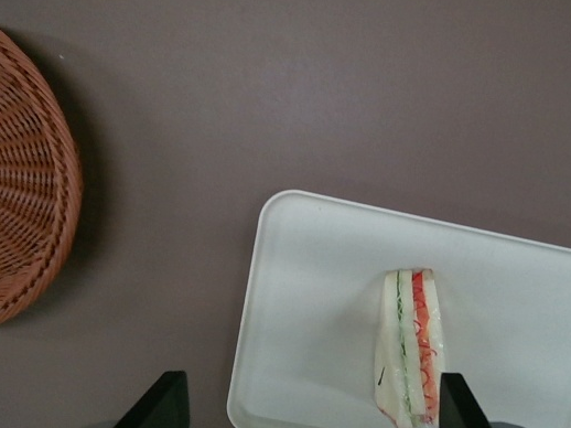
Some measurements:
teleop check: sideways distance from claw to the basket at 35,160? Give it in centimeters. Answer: It's 27.4 centimeters left.
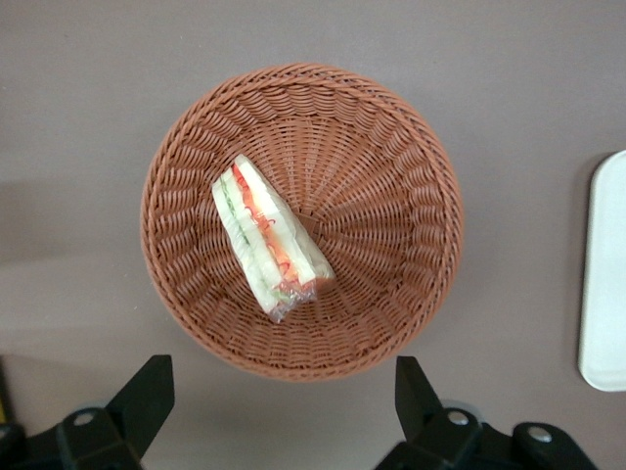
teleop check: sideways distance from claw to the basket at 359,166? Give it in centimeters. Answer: It's 5.6 centimeters right.
